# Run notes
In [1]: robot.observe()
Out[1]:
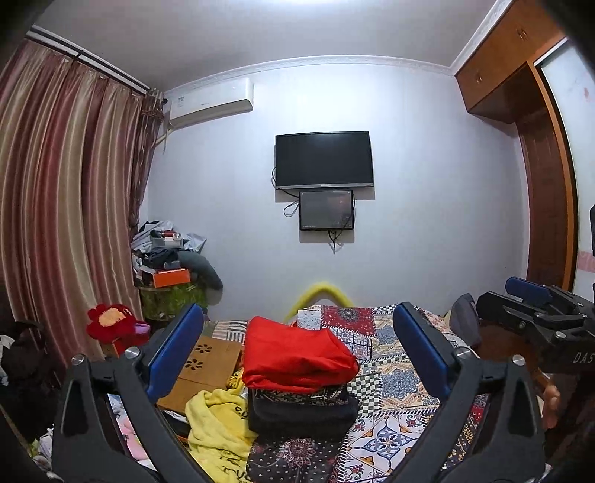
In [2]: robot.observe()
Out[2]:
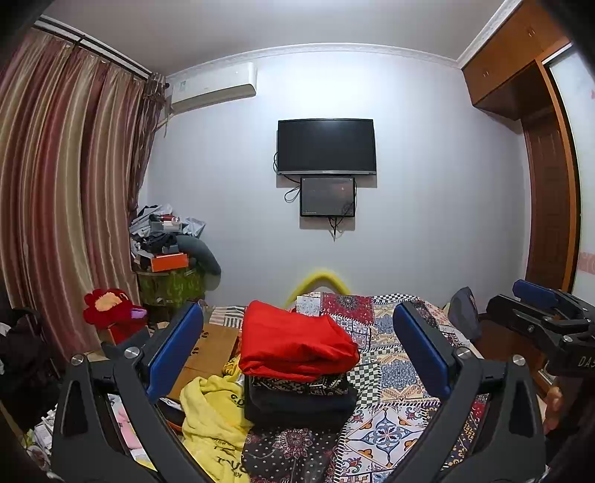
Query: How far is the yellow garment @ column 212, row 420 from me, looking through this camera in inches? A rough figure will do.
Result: 14 in
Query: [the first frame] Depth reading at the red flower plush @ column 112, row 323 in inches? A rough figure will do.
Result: 27 in
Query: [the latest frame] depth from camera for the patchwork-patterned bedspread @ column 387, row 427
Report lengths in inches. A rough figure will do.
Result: 13 in
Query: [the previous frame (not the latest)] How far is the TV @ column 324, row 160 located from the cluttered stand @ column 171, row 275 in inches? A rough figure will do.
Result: 51 in
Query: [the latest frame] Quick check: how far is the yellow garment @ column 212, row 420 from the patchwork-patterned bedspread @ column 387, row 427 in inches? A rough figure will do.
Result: 15 in
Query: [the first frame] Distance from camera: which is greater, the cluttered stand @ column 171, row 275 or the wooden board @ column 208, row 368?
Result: the cluttered stand
